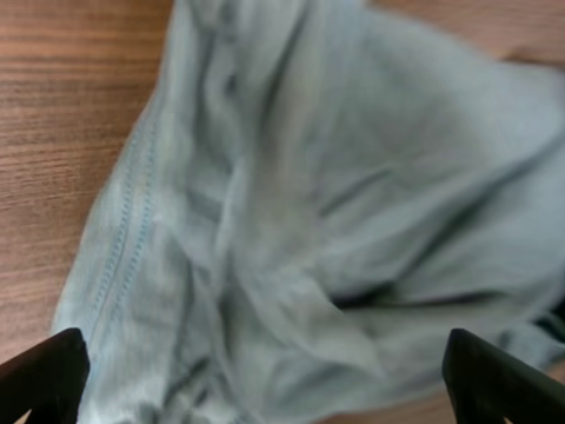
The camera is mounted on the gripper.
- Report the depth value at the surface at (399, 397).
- Around 190 millimeters.
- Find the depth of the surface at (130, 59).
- Around 116 millimeters.
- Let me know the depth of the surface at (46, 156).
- Around 115 millimeters.
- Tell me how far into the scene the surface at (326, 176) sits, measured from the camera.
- Around 139 millimeters.
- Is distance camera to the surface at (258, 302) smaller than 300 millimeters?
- Yep.
